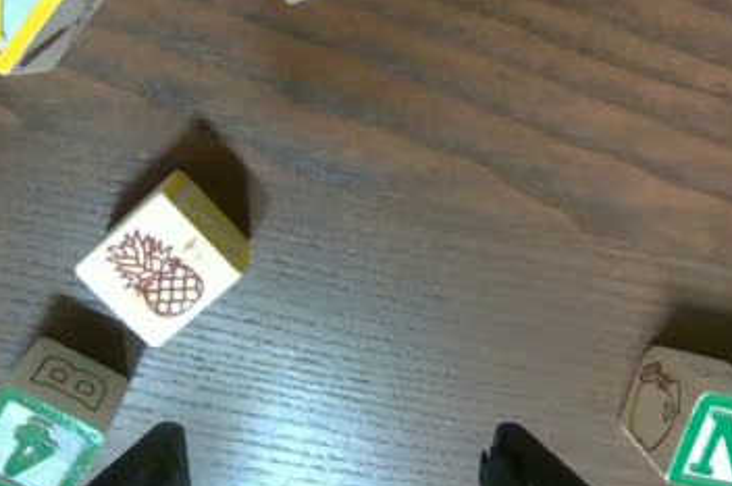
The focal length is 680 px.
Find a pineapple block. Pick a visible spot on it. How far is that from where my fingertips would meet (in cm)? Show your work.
Where the fingertips would meet: at (324, 462), depth ≈ 9.5 cm
Pineapple block: at (161, 264), depth ≈ 16.4 cm
Forward = object depth - fingertip depth = 16.4 - 9.5 = 6.9 cm
Right of the fingertips ≈ -4.0 cm
Down from the fingertips ≈ -2.4 cm
Distance = √(forward² + right² + down²) = √(6.9² + (-4.0)² + (-2.4)²) = 8.3 cm
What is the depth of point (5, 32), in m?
0.149
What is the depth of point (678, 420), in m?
0.187
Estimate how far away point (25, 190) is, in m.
0.188
